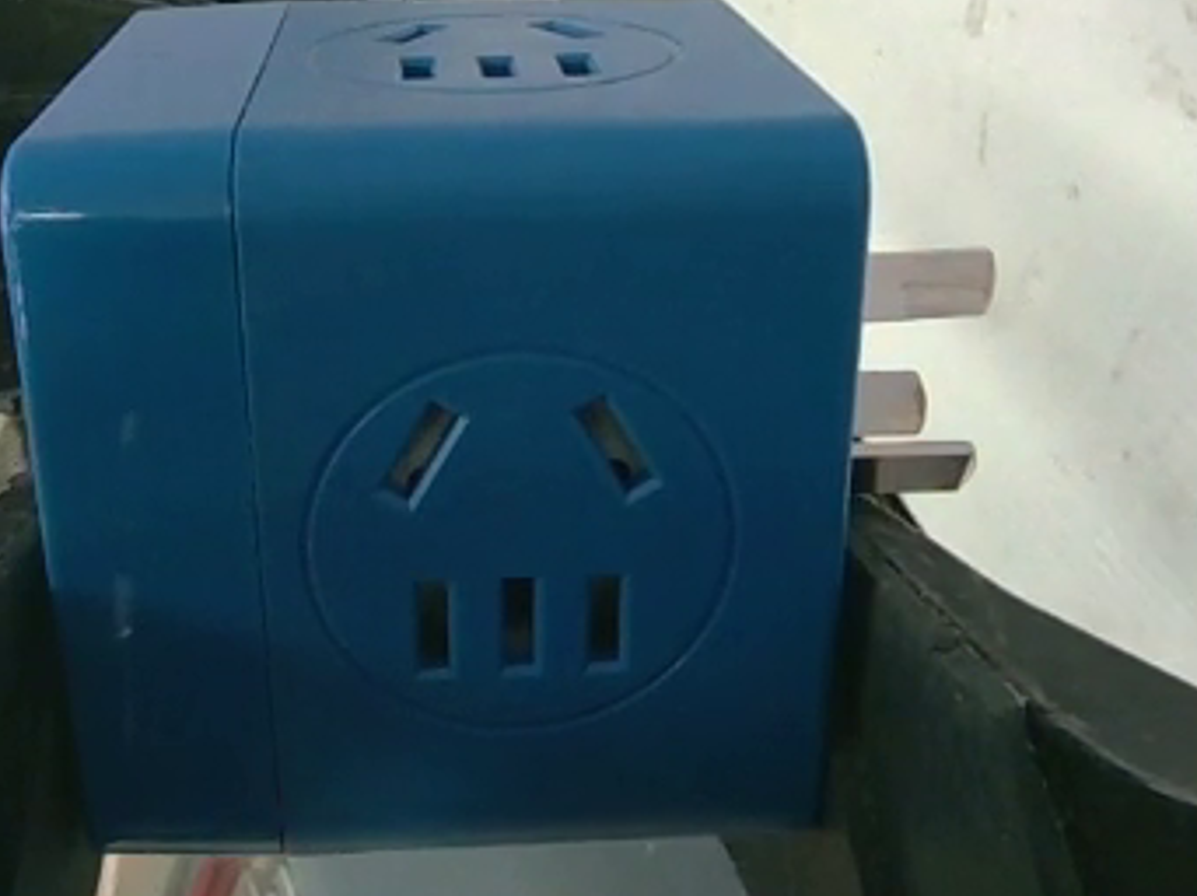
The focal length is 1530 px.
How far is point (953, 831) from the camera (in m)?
0.089
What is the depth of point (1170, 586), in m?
0.321
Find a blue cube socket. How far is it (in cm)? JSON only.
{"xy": [435, 246], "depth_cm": 10.2}
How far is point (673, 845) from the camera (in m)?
0.486
